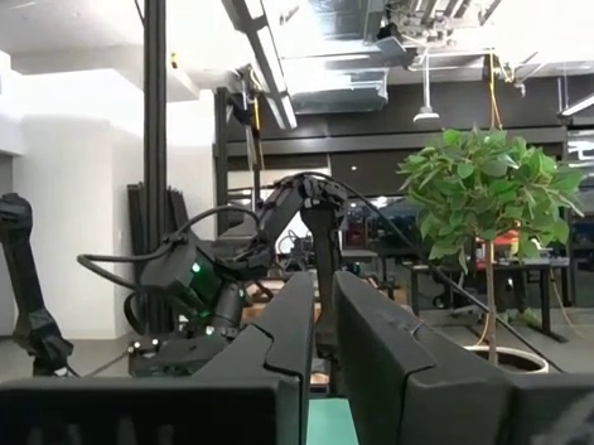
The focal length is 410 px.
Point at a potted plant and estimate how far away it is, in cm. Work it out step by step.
Location: (488, 188)
Edges: (434, 145), (538, 249)
Size in the image = sqrt((538 - 434)^2 + (249 - 145)^2) = 147 px
Physical size ≈ 19.7 cm
Distance = focal length * physical size / size in the image = 410 * 19.7 / 147 = 54.9 cm
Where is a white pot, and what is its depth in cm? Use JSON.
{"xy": [518, 358], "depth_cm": 58.5}
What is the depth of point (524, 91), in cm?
466.9
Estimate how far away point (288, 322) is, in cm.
7.6
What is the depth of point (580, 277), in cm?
481.0
